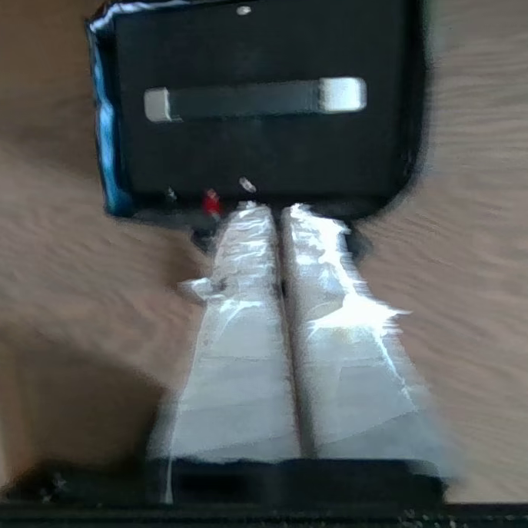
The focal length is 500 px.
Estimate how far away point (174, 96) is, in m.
0.46
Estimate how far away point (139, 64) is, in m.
0.47
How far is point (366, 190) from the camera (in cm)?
41.6
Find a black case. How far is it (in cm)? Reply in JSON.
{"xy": [222, 41], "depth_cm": 43.8}
